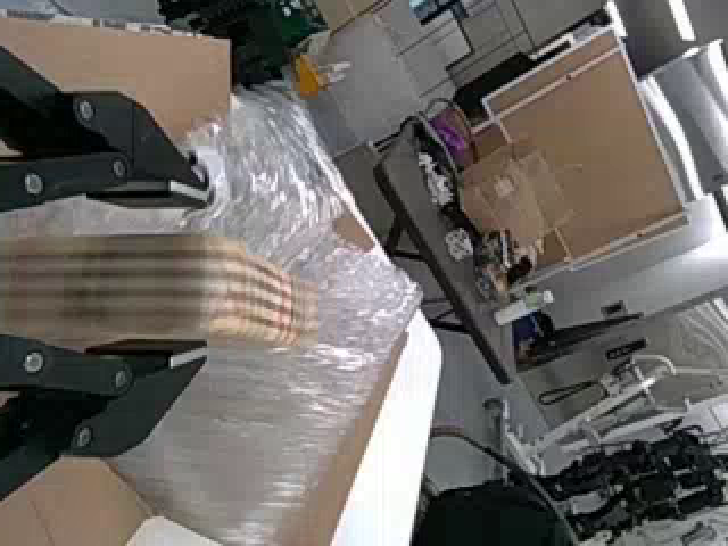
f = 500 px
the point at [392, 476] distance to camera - 0.57 metres
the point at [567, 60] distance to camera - 2.95 metres
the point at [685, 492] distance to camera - 2.58 metres
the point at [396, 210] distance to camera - 1.28 metres
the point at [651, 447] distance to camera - 2.51 metres
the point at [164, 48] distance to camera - 0.31 metres
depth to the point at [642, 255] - 4.85 metres
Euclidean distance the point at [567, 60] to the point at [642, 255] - 2.74 metres
